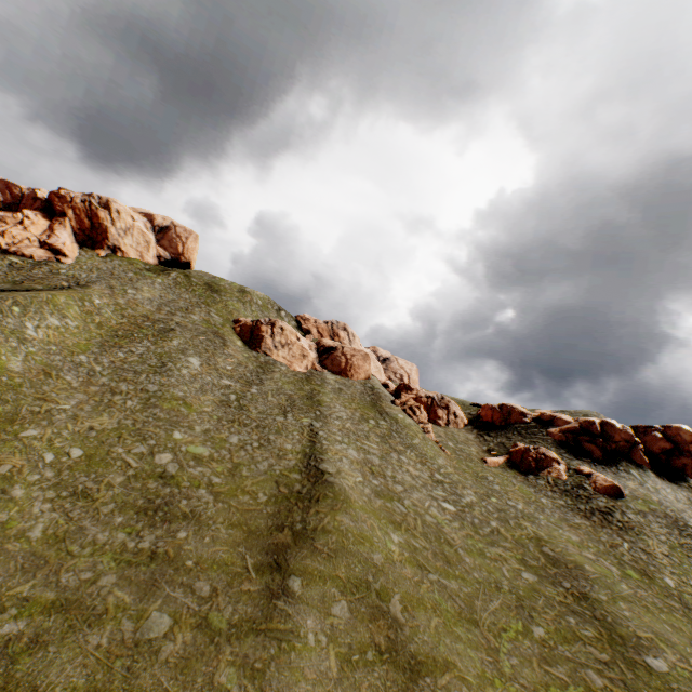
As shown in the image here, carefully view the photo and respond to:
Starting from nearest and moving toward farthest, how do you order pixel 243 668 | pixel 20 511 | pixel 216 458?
pixel 243 668 < pixel 20 511 < pixel 216 458

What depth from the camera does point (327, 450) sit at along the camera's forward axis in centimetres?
3291

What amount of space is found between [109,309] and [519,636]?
54.1 metres

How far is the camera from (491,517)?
32.1 m

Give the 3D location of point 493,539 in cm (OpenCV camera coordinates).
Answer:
(1230, 1609, 2884)

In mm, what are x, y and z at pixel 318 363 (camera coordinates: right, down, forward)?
(-4739, 3066, 59469)

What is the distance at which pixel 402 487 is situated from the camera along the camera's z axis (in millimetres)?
31891

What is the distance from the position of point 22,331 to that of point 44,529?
2199cm

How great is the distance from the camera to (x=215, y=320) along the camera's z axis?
195 feet

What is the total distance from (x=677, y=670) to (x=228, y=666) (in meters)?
24.2

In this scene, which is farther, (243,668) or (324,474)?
(324,474)

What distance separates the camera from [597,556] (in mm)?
29156

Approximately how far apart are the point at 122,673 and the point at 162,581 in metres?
4.15

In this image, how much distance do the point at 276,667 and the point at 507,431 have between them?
48276 mm

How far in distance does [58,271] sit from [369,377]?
5130cm

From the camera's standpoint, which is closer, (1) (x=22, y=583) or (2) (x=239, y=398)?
(1) (x=22, y=583)

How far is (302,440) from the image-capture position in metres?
34.1

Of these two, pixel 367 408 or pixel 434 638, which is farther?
pixel 367 408

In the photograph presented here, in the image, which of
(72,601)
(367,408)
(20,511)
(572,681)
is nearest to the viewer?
(72,601)

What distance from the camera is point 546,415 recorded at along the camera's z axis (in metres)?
54.2

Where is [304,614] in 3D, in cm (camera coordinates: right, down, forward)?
(-210, 1354, 1744)

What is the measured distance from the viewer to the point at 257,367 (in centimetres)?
4916

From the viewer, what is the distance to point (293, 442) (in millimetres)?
33469
